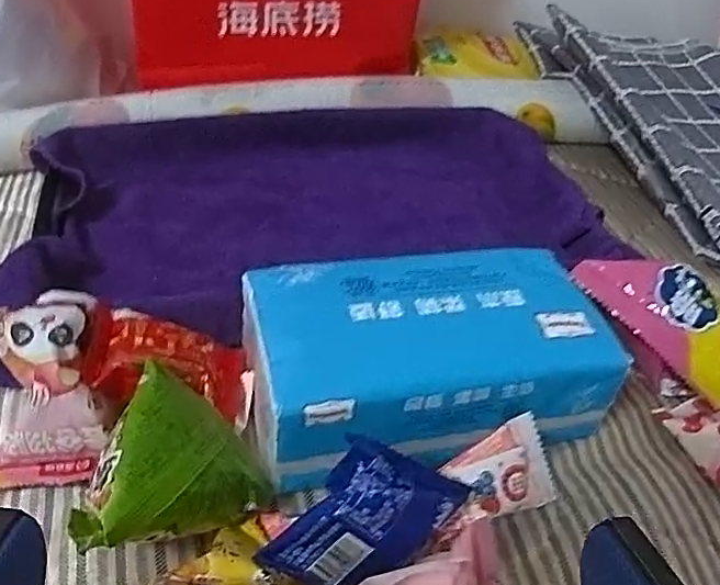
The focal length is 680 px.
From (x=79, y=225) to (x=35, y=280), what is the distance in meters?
0.09

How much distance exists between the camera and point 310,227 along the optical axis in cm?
42.0

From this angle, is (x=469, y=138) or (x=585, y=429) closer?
(x=585, y=429)

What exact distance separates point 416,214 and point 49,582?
31.6 centimetres

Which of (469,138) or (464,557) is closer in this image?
(464,557)

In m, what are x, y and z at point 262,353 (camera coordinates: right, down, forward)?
(-0.037, 0.024, 0.258)

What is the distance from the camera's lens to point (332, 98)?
19.34 inches

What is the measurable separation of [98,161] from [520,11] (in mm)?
459

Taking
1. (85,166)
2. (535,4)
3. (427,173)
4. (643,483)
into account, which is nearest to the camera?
(643,483)

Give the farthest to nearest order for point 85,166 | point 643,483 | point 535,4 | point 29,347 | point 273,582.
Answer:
1. point 535,4
2. point 85,166
3. point 643,483
4. point 29,347
5. point 273,582

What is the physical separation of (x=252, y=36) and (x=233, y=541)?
0.40m

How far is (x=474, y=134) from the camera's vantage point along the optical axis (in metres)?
0.51

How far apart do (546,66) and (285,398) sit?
0.50 meters

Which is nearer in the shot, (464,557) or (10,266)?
(464,557)

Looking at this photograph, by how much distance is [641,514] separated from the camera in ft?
0.90

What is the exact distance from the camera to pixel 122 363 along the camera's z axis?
0.26m

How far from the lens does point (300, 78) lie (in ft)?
1.64

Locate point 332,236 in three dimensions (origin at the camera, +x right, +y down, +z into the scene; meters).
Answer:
(-0.017, -0.034, 0.415)

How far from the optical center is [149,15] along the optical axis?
1.546 feet

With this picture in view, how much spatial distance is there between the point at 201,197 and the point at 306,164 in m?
0.09

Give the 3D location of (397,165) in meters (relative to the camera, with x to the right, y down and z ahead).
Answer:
(0.028, -0.094, 0.492)

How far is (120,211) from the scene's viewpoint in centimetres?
41.9

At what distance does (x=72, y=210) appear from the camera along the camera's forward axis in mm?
391
